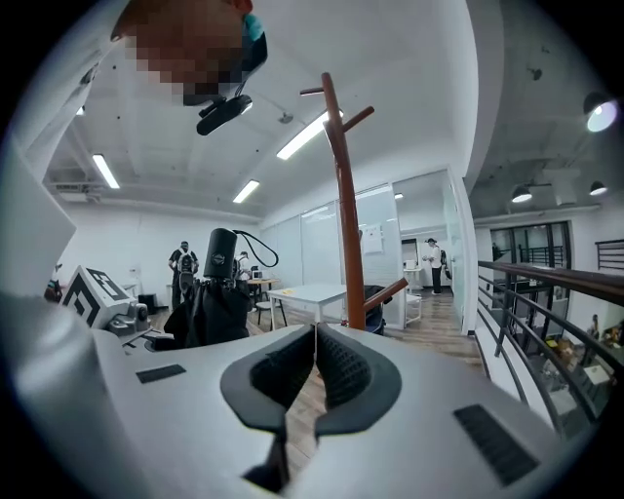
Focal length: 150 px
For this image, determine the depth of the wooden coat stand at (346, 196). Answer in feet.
1.0 ft.
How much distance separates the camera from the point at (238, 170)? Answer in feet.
11.1 ft.
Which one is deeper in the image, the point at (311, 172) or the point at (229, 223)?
The point at (229, 223).
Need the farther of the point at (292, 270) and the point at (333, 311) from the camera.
The point at (292, 270).
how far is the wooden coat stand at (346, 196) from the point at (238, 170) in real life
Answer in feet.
14.2 ft.
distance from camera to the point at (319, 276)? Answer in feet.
10.4 ft.
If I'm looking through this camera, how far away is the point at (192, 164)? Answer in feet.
9.1 ft.
